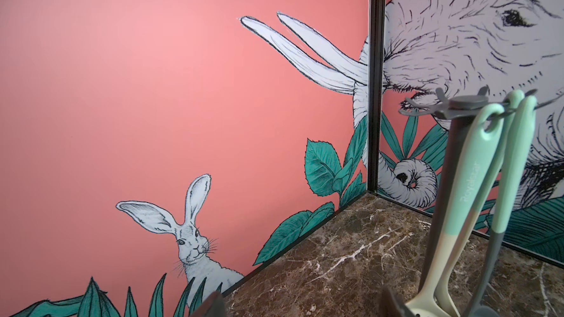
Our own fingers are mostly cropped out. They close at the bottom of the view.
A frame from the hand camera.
In the left-right direction, the handle @ (481, 140) is displaced from the claw by 5.2 inches right.
To be level with the handle @ (481, 140), the gripper must still advance 3.4 inches.
Per the wrist feed, pointing the jaws at the handle @ (481, 140) needs a move up.
